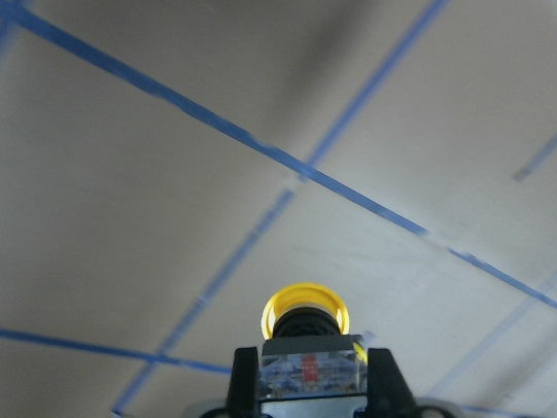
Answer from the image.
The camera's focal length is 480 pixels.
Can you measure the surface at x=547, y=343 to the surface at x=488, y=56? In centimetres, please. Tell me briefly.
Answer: Roughly 52.8 centimetres.
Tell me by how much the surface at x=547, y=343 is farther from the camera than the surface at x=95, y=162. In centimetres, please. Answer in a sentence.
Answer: My estimate is 40.3 centimetres.
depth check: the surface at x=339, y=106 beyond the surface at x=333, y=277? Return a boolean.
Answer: False
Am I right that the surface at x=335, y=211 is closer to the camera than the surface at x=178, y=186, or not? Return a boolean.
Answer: False
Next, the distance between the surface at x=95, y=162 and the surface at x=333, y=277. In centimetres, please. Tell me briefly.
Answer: ~25.5 centimetres
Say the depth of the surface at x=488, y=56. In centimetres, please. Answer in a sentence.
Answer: I'd say 39.1 centimetres.
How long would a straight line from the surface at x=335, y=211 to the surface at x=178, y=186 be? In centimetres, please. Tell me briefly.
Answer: Straight line: 14.5 centimetres.
